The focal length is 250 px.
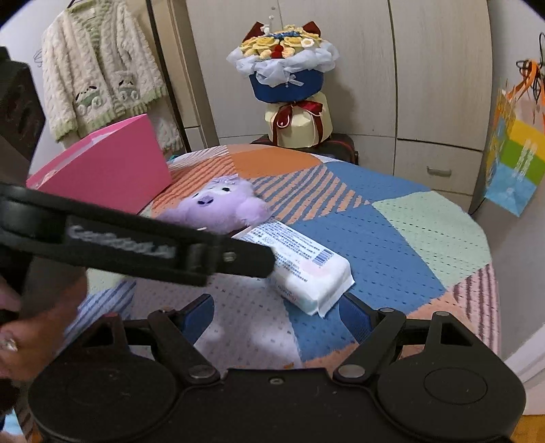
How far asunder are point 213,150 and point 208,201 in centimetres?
28.2

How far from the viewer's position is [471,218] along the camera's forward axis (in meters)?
0.230

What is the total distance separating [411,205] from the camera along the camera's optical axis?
0.804 feet

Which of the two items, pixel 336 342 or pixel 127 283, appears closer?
pixel 336 342

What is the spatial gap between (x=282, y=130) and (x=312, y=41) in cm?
26.7

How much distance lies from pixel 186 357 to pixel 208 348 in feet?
0.336

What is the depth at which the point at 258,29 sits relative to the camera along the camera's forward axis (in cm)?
53.4

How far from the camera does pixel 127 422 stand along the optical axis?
35 mm

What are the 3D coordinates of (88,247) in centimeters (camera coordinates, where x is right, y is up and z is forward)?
(-5.7, -0.2, 6.2)

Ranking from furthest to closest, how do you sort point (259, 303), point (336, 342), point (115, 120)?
point (115, 120), point (259, 303), point (336, 342)

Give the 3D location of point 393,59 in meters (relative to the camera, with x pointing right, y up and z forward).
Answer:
(0.366, 0.560, 0.573)

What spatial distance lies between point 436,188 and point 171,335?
3.301ft

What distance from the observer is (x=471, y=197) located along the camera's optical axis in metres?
0.765

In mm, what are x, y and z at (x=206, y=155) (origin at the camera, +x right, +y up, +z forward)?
(-123, 151, 424)

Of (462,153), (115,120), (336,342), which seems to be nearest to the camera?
(336,342)

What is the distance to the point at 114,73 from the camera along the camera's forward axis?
28.87 inches

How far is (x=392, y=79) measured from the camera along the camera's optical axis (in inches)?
24.45

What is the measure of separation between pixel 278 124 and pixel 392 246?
55.9 centimetres

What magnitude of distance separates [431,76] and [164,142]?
1190mm

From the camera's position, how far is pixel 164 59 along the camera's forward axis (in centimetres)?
88.6

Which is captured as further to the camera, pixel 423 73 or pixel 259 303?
pixel 423 73

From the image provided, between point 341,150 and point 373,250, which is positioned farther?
point 341,150

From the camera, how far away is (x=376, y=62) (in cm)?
60.2
